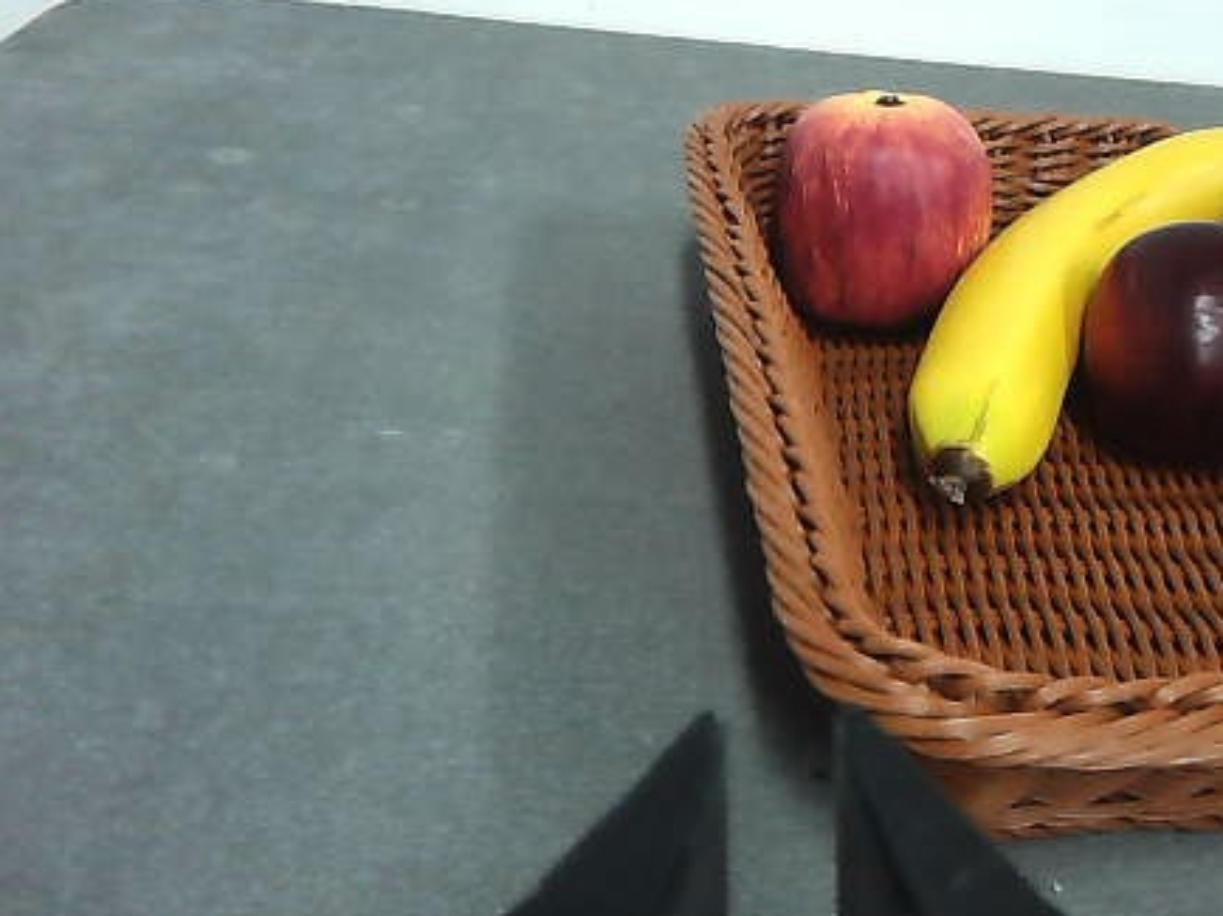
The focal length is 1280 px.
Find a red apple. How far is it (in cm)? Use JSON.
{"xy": [886, 170], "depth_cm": 37.8}
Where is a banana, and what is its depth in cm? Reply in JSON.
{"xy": [998, 356], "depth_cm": 33.7}
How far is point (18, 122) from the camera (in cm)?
50.9
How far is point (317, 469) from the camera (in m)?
0.34
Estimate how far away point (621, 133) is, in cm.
57.5
